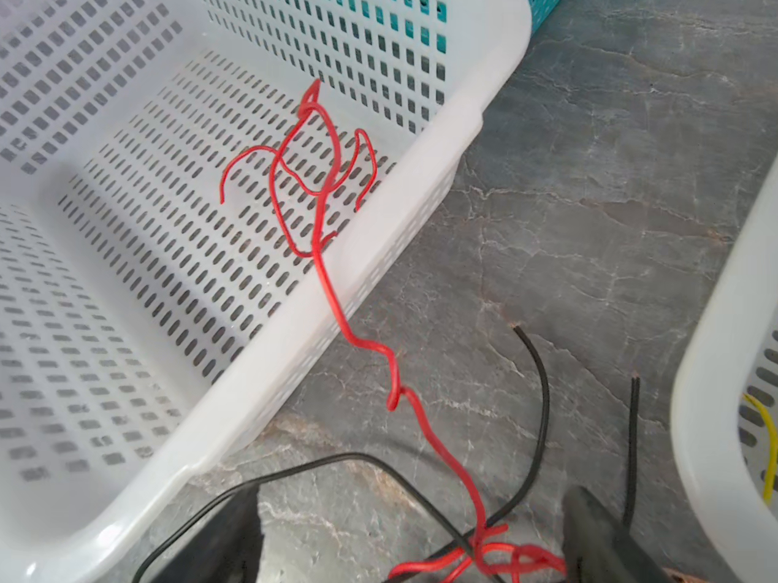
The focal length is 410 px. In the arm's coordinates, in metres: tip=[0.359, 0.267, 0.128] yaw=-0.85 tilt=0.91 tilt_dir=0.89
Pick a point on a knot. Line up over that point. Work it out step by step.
Knot: pixel (484, 558)
Where the gripper would land: (454, 492)
Error right in the picture: about 0.012 m
Error up in the picture: about -0.025 m
Picture right, in the arm's axes = (cos(yaw), sin(yaw)) = (cos(-0.85), sin(-0.85)) = (0.660, -0.751)
Picture up, in the arm's axes = (-sin(yaw), cos(yaw)) = (0.751, 0.660)
Move = error right * picture right + error up * picture up = 0.012 * (0.660, -0.751) + (-0.025) * (0.751, 0.660) = (-0.011, -0.026) m
Target = tip + move = (0.359, 0.267) + (-0.011, -0.026) = (0.348, 0.241) m
Length of the move = sqrt((-0.011)^2 + (-0.026)^2) = 0.028 m
Lined up to begin with (within 0.02 m)? 0.028 >= 0.02, so no
